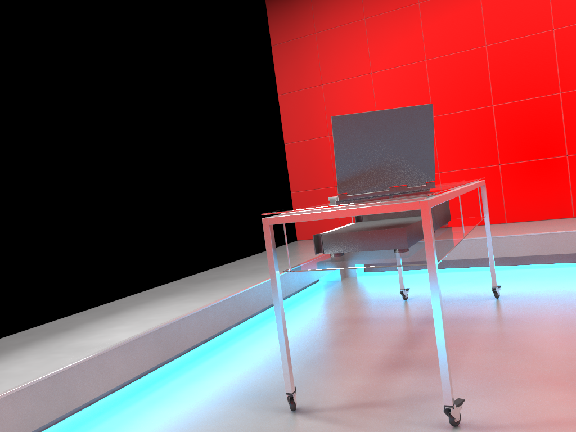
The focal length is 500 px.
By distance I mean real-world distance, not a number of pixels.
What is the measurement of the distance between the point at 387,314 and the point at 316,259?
1.07 meters

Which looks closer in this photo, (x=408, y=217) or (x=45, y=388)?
(x=45, y=388)

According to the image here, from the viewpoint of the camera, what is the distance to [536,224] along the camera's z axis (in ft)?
12.8

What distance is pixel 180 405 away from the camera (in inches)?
74.8

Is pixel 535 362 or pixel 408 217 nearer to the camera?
pixel 535 362

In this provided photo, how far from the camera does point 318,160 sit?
4.96m

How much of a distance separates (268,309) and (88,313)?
1141mm

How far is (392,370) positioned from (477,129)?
2.93 metres

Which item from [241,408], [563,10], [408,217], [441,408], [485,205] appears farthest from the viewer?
[563,10]

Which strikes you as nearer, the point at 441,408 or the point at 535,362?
the point at 441,408

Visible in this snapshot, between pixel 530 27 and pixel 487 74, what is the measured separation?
1.50ft

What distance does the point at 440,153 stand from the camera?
442 cm

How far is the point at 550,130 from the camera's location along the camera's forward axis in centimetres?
401

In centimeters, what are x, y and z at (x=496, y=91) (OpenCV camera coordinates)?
(174, -103, 416)

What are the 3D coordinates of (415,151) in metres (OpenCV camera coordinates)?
(0.43, -0.22, 1.67)

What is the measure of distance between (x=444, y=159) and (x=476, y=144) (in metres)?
0.29

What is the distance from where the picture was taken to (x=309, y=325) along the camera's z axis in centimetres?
278

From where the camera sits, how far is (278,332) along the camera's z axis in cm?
168

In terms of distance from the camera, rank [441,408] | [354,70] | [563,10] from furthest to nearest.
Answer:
[354,70] > [563,10] > [441,408]

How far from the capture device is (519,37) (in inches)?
159

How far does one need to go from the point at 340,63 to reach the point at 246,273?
2.44 meters

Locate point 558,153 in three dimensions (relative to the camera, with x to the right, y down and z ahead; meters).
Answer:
(2.17, -0.50, 4.00)

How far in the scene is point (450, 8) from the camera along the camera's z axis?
426cm
